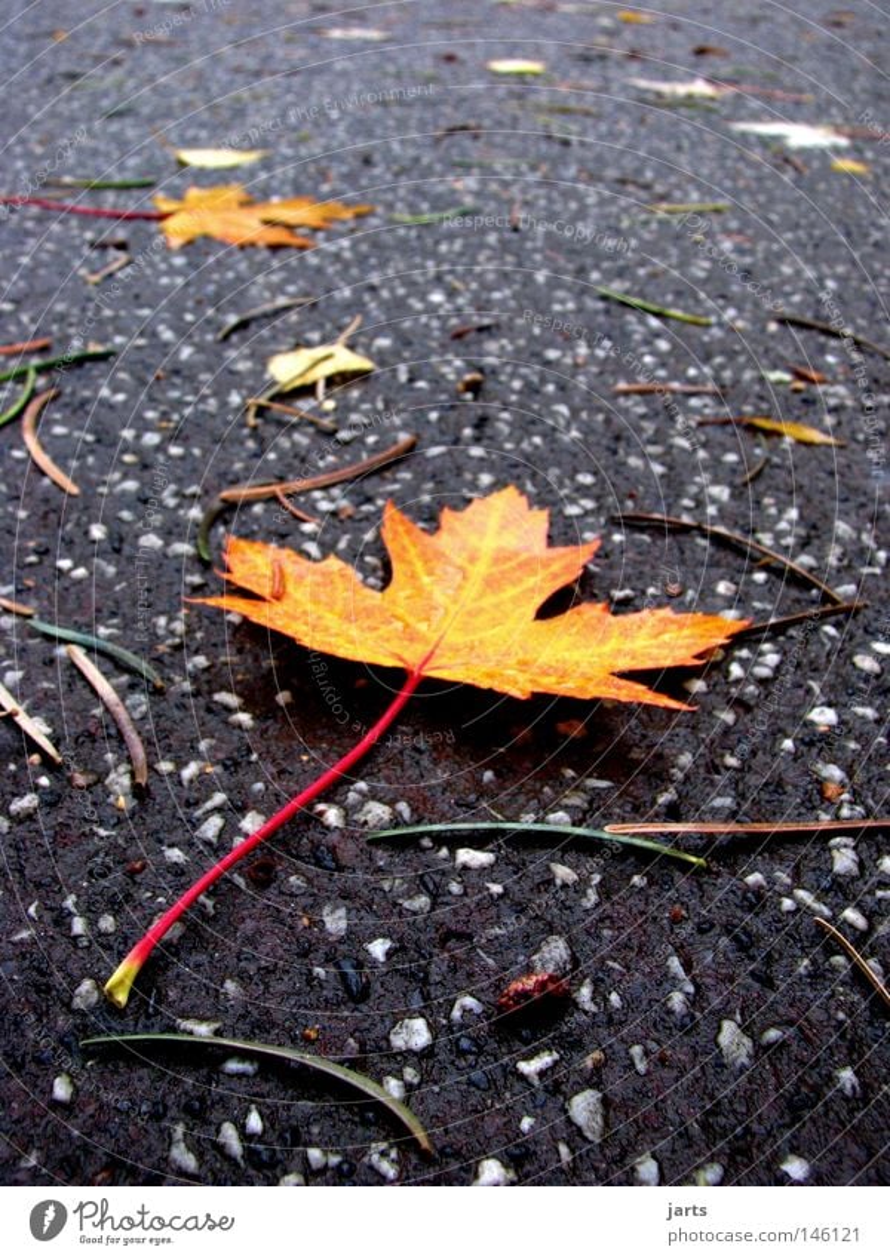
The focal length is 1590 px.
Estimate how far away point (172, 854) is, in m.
0.186
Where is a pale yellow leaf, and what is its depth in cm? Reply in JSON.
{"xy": [316, 365], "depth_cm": 27.8}
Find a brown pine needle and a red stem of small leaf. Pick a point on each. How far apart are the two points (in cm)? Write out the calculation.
Brown pine needle: pixel (726, 539), depth ≈ 23.9 cm
Red stem of small leaf: pixel (254, 841), depth ≈ 18.3 cm
Offset in the image plane ≈ 7.4 cm
Depth offset = 23.9 - 18.3 = 5.6 cm
Straight-line distance = sqrt(offset in the image plane^2 + depth offset^2) = sqrt(7.4^2 + 5.6^2) = 9.3 cm
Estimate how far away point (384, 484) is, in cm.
24.8
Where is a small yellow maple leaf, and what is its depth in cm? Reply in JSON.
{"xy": [472, 610], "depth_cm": 19.9}
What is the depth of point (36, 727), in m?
0.200
